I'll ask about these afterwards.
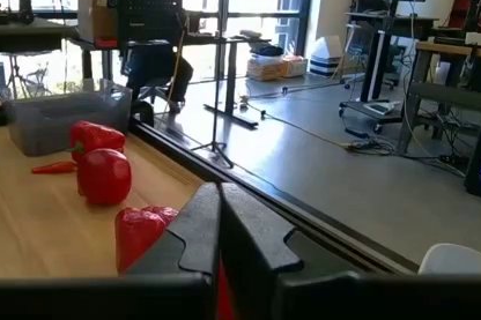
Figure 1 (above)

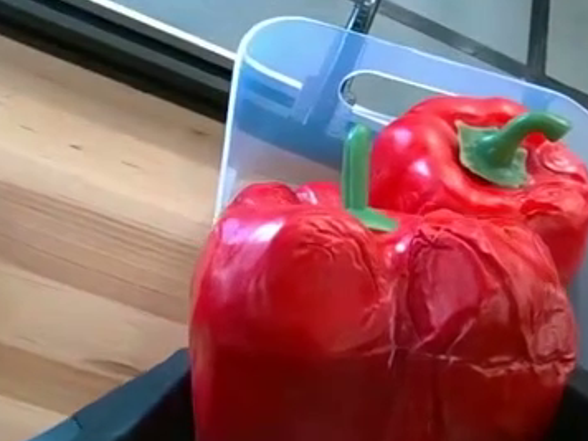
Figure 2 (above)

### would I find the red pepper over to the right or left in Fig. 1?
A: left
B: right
A: left

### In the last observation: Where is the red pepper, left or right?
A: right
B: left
A: right

